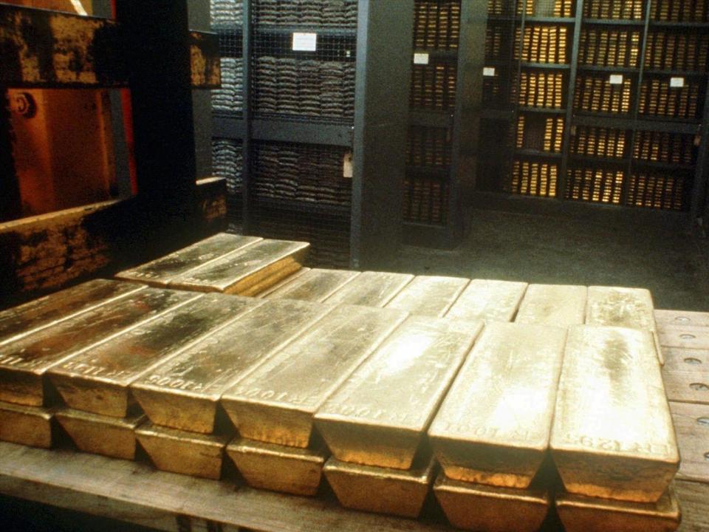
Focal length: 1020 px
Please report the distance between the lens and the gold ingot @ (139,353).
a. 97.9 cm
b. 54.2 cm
a
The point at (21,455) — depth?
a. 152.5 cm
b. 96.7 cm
b
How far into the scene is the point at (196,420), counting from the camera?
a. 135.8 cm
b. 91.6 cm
b
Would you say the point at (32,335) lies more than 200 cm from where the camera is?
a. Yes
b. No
b
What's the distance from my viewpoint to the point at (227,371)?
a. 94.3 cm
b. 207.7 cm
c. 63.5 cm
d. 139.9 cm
a
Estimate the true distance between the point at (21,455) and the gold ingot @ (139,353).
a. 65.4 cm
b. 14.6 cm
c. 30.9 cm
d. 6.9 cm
b
